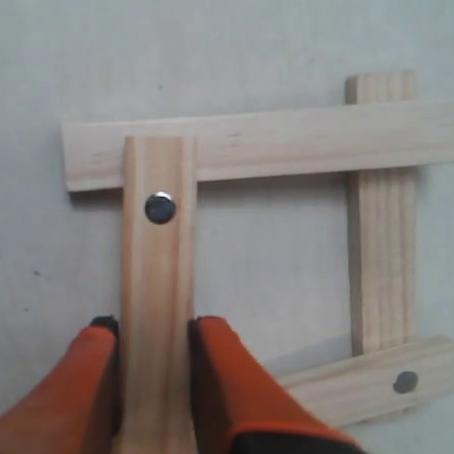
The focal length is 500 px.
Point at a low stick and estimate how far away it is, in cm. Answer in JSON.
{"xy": [374, 381], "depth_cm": 15.3}
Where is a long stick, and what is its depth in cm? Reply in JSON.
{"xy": [273, 141], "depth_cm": 12.9}
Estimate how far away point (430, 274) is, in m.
0.17
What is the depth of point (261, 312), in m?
0.15
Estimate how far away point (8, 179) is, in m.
0.13
